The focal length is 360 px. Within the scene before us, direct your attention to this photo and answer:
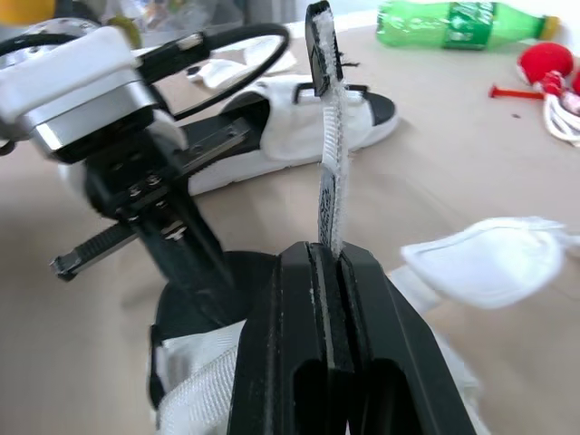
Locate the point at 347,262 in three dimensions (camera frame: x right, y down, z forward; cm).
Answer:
(1.2, 0.9, 7.6)

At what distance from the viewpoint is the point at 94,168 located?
0.150 metres

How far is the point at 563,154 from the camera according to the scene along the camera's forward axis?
32.1 cm

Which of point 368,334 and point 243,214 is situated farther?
point 243,214

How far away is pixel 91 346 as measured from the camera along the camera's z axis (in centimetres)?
19.2

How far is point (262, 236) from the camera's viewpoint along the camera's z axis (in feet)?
0.826

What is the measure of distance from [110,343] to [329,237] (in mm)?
167

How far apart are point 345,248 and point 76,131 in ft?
0.361

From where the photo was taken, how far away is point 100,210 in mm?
164

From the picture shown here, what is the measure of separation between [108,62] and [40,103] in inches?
1.08

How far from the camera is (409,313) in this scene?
0.216 ft

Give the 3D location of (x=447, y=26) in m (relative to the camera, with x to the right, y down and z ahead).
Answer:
(0.243, -0.301, 0.550)

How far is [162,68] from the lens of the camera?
173mm

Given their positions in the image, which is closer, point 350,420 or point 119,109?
point 350,420

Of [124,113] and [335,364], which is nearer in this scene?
[335,364]

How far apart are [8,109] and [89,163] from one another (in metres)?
0.035

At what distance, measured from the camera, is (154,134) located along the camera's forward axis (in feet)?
0.523
